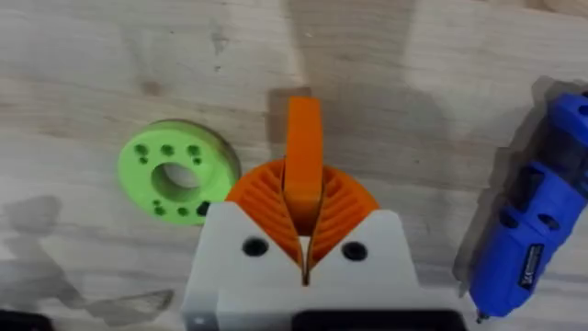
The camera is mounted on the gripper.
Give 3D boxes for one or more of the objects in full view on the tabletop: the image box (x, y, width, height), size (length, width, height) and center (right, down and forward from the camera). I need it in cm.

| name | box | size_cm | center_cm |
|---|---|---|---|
| green plastic ring | [118, 120, 122, 105] | [8.6, 7.8, 2.1] | [-8.9, 0.3, 26.1] |

